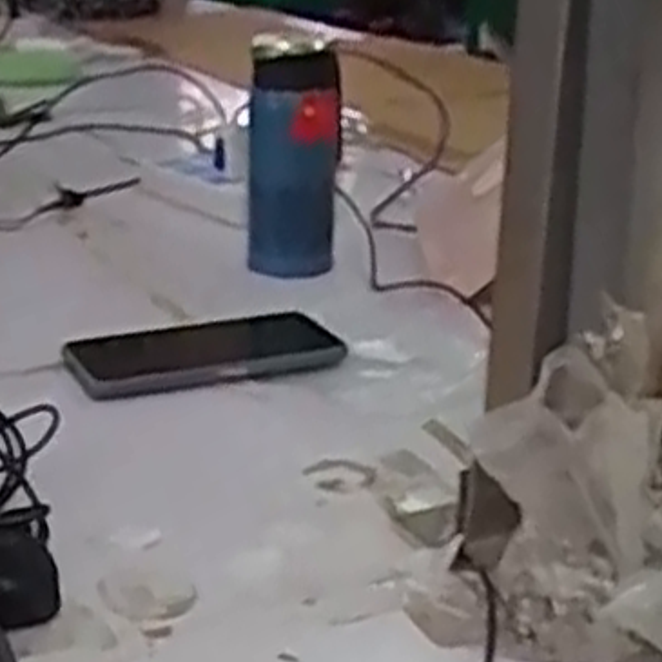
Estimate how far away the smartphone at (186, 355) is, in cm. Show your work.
Opposite edges: (70, 373), (336, 335)
Actual size parallel to the image plane ≈ 16.1 cm
Size in the image = sqrt((336 - 70)^2 + (373 - 335)^2) = 269 px
Focal length ≈ 1290 px
Depth = focal length * actual size / size in the image = 1290 * 16.1 / 269 = 77.2 cm
